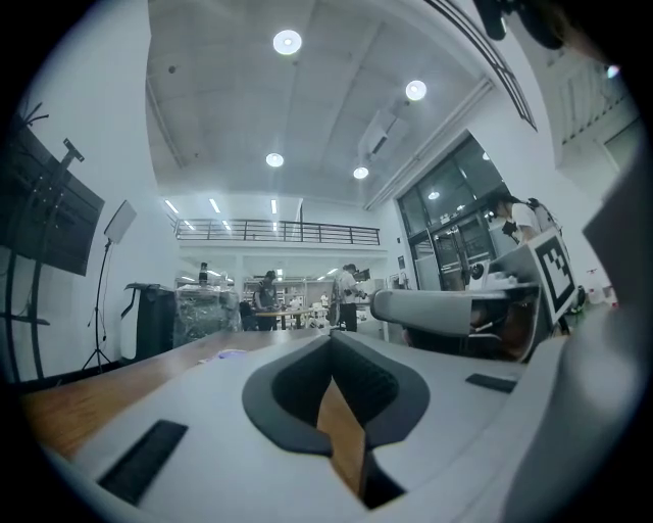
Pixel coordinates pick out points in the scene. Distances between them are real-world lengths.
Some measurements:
<question>how far is it the spot at pixel (x=204, y=139) to the spot at pixel (x=298, y=200)
Answer in a sentence.</question>
<answer>The spot at pixel (x=204, y=139) and the spot at pixel (x=298, y=200) sit about 3.86 metres from each other.</answer>
<question>In terms of distance to the camera, which is greater: the spot at pixel (x=298, y=200) or the spot at pixel (x=214, y=301)? Answer in a sentence.</question>
<answer>Of the spot at pixel (x=298, y=200) and the spot at pixel (x=214, y=301), the more remote from the camera is the spot at pixel (x=298, y=200).</answer>
<question>For this image, determine the depth of the spot at pixel (x=389, y=193). Answer in a sentence.</question>
<answer>The spot at pixel (x=389, y=193) lies at roughly 5.37 metres from the camera.</answer>
